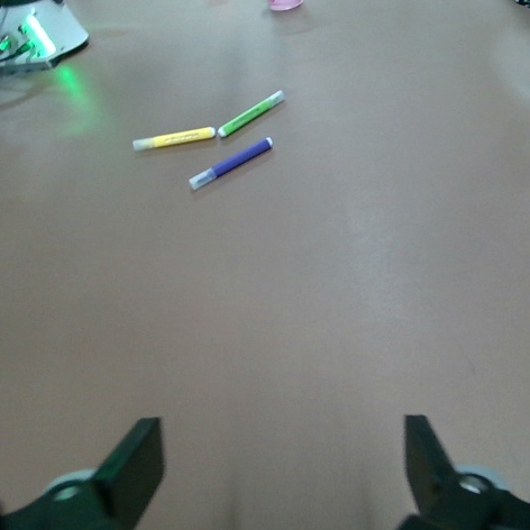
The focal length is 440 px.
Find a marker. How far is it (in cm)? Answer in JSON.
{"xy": [238, 158], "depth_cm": 60.4}
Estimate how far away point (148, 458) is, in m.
0.139
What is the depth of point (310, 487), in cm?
32.2
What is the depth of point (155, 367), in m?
0.412
